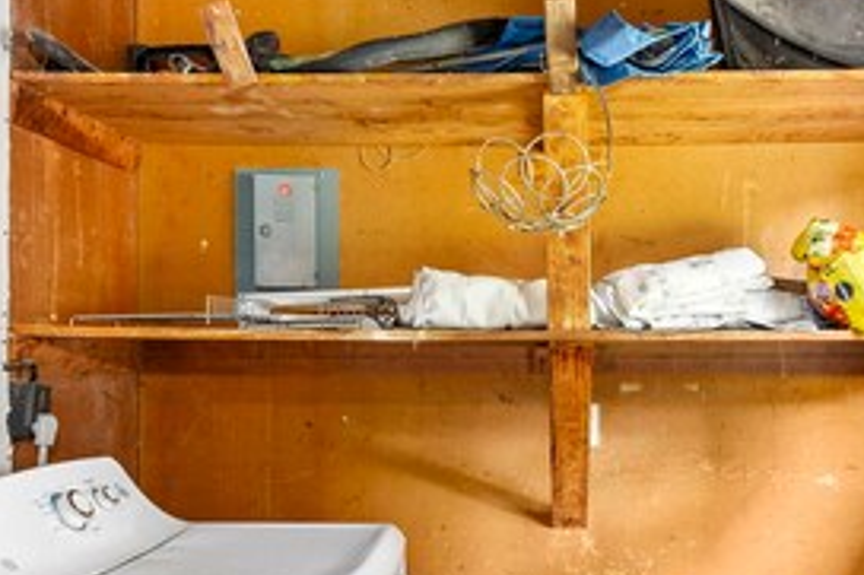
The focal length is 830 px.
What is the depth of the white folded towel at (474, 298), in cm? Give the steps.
Endpoints: (406, 298), (548, 302)
Actual size ≈ 28.7 cm
Apparent size = sqrt((548 - 406)^2 + (302 - 298)^2) = 142 px
Distance = focal length * actual size / apparent size = 830 * 28.7 / 142 = 167.8 cm
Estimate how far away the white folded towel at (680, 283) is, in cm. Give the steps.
Endpoints: (593, 309), (769, 277)
Actual size ≈ 35.6 cm
Apparent size = sqrt((769 - 593)^2 + (309 - 277)^2) = 179 px
Distance = focal length * actual size / apparent size = 830 * 35.6 / 179 = 165.1 cm
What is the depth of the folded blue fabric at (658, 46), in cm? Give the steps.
Endpoints: (577, 52), (712, 33)
Actual size ≈ 26.1 cm
Apparent size = sqrt((712 - 577)^2 + (52 - 33)^2) = 136 px
Distance = focal length * actual size / apparent size = 830 * 26.1 / 136 = 159.3 cm
